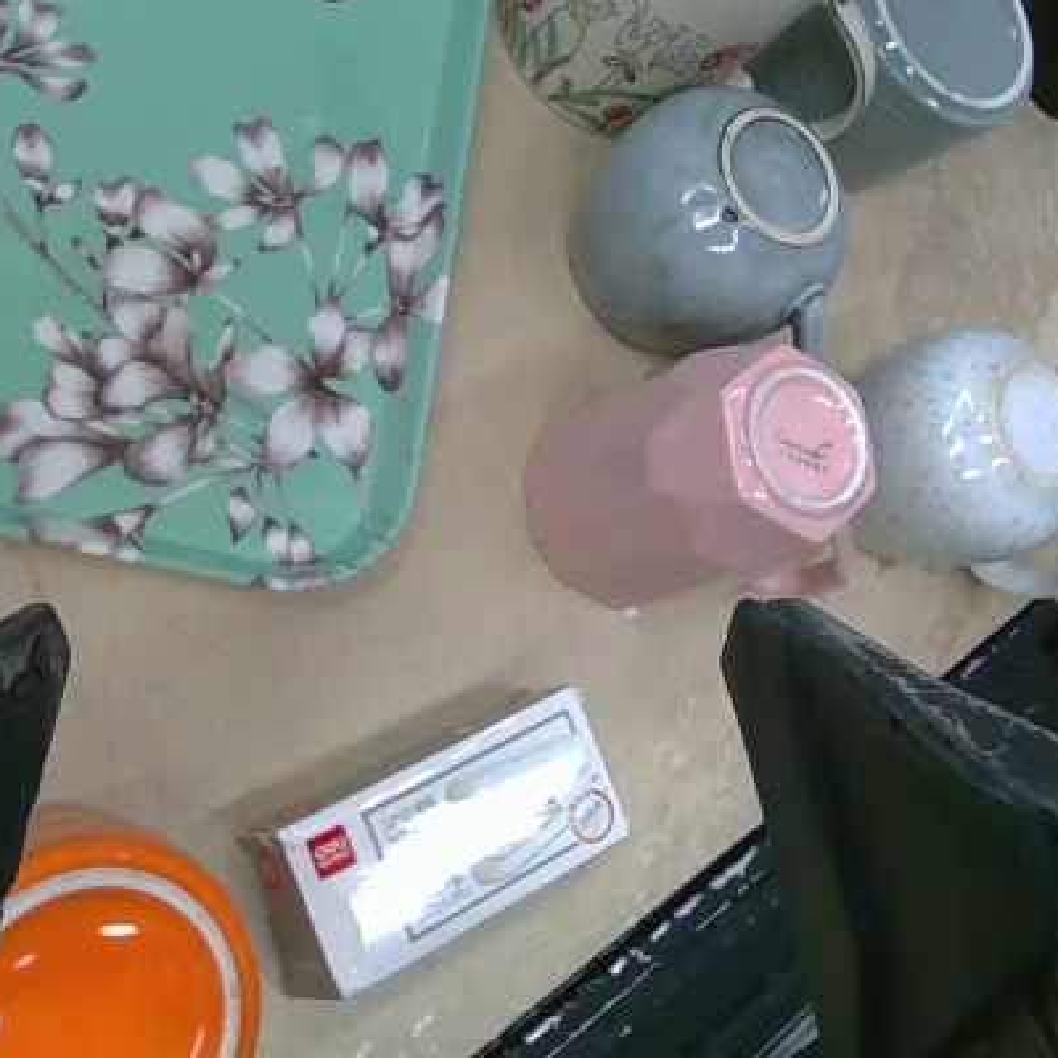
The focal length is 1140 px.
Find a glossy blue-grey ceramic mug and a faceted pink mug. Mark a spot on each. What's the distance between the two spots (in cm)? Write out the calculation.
Glossy blue-grey ceramic mug: at (715, 218), depth ≈ 39.5 cm
Faceted pink mug: at (699, 477), depth ≈ 34.8 cm
Gap in the image plane ≈ 8.9 cm
Depth gap = 39.5 - 34.8 = 4.7 cm
Straight-line distance = √(gap in the image plane² + depth gap²) = √(8.9² + 4.7²) = 10.1 cm
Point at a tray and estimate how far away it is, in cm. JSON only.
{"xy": [101, 358], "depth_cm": 37.0}
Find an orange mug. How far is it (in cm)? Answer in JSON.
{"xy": [122, 977], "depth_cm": 25.9}
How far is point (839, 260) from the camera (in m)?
0.42
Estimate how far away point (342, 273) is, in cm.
41.5
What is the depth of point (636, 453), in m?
0.37
